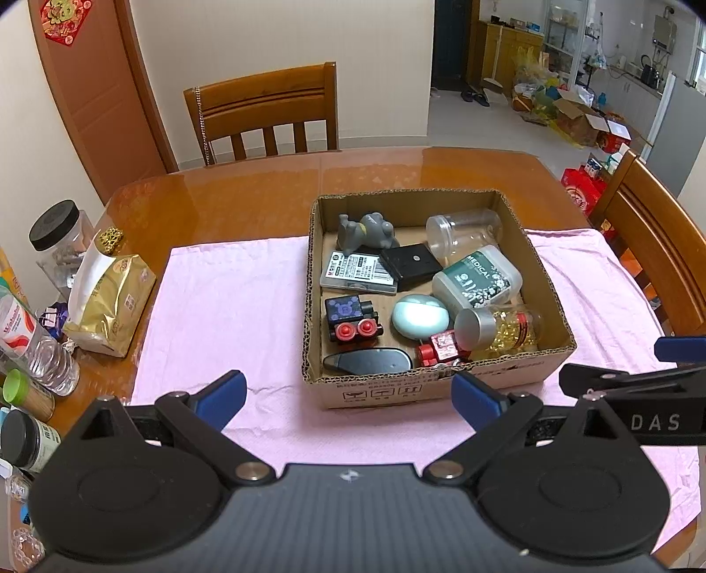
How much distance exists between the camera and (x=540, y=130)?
241.8 centimetres

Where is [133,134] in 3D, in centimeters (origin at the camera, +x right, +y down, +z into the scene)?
(-128.7, -97.1, 147.9)

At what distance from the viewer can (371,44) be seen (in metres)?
1.511

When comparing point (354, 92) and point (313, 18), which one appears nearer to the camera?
point (313, 18)

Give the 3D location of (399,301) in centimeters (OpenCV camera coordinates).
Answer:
(5.3, 0.5, 34.3)

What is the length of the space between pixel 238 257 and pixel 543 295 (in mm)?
391

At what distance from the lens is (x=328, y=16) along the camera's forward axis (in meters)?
1.345

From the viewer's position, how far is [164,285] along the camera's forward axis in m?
0.418

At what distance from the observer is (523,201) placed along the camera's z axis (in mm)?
506

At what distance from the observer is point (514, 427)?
7.5 cm

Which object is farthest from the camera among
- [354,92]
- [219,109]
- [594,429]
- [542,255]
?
[354,92]

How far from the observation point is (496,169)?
569 mm

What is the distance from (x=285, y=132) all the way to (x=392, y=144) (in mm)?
721

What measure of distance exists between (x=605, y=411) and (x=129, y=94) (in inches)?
88.58

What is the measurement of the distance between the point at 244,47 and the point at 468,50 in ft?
8.952

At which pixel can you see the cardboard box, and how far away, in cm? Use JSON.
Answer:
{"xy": [380, 390], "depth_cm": 27.3}

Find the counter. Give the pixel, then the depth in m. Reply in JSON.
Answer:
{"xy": [247, 185], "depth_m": 0.553}

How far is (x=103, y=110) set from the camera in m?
1.138

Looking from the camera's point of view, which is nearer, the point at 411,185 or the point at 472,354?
the point at 472,354
